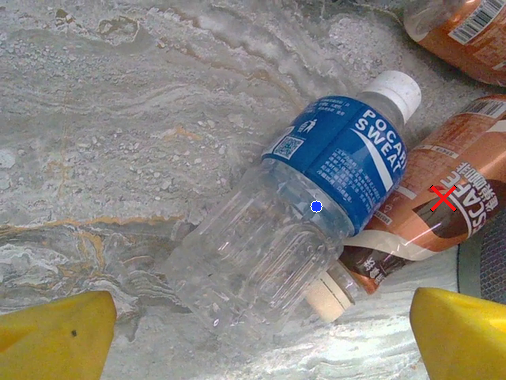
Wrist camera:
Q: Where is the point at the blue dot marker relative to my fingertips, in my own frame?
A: Right by 24 mm; up by 6 mm; forward by 52 mm.
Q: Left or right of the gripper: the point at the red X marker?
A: Right.
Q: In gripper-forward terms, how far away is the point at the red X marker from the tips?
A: Approx. 72 mm.
